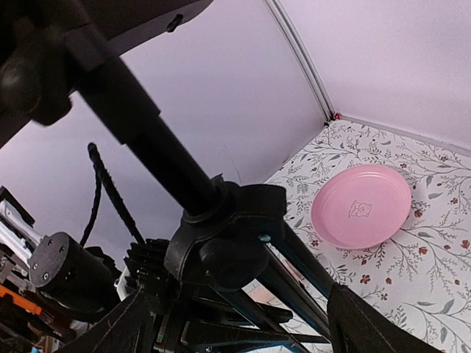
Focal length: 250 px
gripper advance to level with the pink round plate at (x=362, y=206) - 30.6 centimeters.
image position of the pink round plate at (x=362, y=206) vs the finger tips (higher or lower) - Higher.
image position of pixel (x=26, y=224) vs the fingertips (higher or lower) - Higher.
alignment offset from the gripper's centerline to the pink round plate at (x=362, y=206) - Right 24.1 centimeters, down 15.3 centimeters.
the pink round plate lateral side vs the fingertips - Right.
